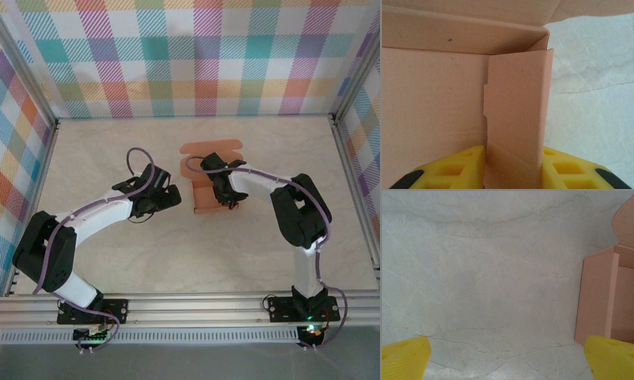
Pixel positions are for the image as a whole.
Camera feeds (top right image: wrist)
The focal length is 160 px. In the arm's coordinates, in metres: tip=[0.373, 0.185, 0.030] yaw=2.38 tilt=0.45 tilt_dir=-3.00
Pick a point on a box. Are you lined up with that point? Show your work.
Box: at (433, 99)
Going straight down, the gripper lands at: (508, 153)
Gap right in the image ~ -0.042 m
Gap up in the image ~ 0.034 m
Image right, in the arm's axes = (cos(yaw), sin(yaw)) = (cos(2.38), sin(2.38)) = (-0.724, 0.690)
Image up, in the arm's axes = (-sin(yaw), cos(yaw)) = (-0.690, -0.724)
Move = gap right * image right + gap up * image up = -0.042 * (-0.724, 0.690) + 0.034 * (-0.690, -0.724) = (0.007, -0.054) m
Target = tip + move = (0.373, 0.185) + (0.007, -0.054) = (0.380, 0.131) m
Length of the move = sqrt(0.007**2 + (-0.054)**2) = 0.054 m
Lined up (within 0.02 m)? 0.054 >= 0.02, so no
